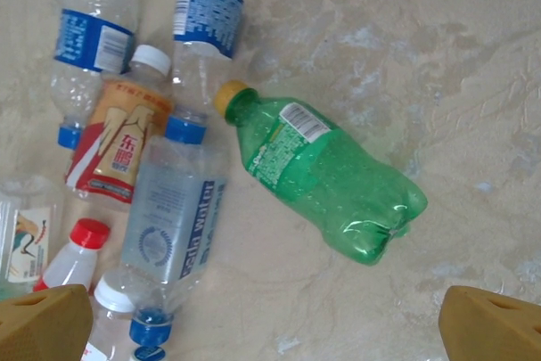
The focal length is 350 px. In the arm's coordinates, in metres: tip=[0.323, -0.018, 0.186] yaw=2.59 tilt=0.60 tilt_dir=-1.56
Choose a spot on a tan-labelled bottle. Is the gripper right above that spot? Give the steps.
Tan-labelled bottle: pixel (123, 137)
Going straight down, the gripper lands at: (334, 241)
Offset right in the image ≈ -0.158 m
Offset up in the image ≈ 0.068 m
Image right, in the arm's axes = (cos(yaw), sin(yaw)) = (cos(2.59), sin(2.59)) = (-0.852, 0.524)
Image up, in the arm's axes = (-sin(yaw), cos(yaw)) = (-0.524, -0.852)
Move = offset right × image right + offset up × image up = -0.158 × (-0.852, 0.524) + 0.068 × (-0.524, -0.852) = (0.099, -0.141) m
New position = tip + move = (0.323, -0.018) + (0.099, -0.141) = (0.422, -0.159) m
Length of the move = √(0.099² + (-0.141)²) = 0.172 m
Lined up (within 0.02 m)? 0.172 ≥ 0.02, so no
